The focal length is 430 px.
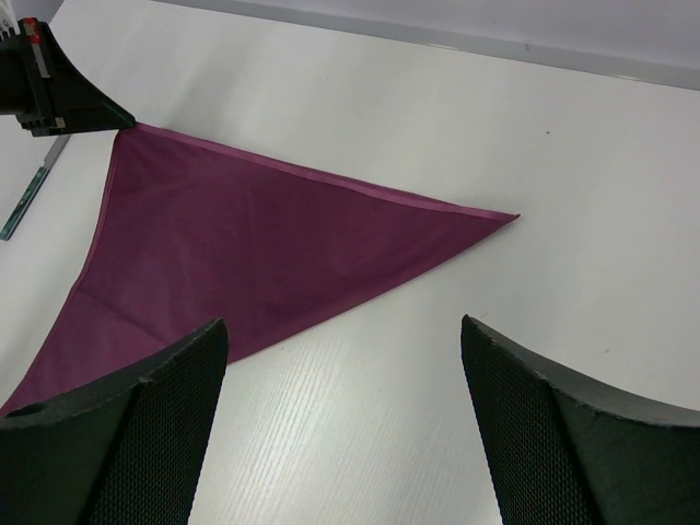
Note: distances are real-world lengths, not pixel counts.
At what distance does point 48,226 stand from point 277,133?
13.64 inches

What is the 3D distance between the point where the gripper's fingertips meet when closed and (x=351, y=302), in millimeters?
287

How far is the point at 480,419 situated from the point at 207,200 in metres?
0.463

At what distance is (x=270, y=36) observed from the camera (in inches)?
22.60

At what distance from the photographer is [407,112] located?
484 millimetres

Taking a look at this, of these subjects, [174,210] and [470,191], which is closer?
[470,191]

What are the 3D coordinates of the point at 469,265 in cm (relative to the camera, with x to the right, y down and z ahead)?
(11.9, 0.1, 41.7)

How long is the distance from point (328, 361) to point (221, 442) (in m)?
0.138

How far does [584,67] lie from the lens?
0.449 m

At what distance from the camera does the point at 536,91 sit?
45.1cm

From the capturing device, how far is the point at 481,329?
0.126m

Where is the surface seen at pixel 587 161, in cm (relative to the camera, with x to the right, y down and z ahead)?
(23.5, -10.0, 41.6)

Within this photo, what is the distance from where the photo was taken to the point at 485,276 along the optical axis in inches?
16.14

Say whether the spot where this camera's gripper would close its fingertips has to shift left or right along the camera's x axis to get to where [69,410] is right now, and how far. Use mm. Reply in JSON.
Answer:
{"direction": "left", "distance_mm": 45}

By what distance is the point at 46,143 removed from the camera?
62.9 cm

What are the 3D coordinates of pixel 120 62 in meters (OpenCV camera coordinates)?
(-0.342, -0.303, 0.638)

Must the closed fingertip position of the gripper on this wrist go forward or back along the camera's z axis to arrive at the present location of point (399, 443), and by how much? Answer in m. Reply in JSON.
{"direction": "forward", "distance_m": 0.238}

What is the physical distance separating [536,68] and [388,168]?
0.193m

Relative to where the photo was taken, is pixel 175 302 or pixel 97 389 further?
pixel 175 302

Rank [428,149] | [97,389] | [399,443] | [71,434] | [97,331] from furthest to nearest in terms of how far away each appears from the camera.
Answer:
[97,331] → [428,149] → [399,443] → [97,389] → [71,434]

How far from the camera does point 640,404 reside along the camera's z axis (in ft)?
0.243

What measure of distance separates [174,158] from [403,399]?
41.2 centimetres

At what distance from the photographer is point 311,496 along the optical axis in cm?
39.4

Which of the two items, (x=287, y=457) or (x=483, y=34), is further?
(x=483, y=34)

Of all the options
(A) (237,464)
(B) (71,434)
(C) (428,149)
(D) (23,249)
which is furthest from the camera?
(D) (23,249)

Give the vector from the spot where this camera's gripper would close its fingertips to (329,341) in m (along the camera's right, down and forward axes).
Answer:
(-0.016, 0.058, 0.282)

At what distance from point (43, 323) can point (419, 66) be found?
56.1 cm
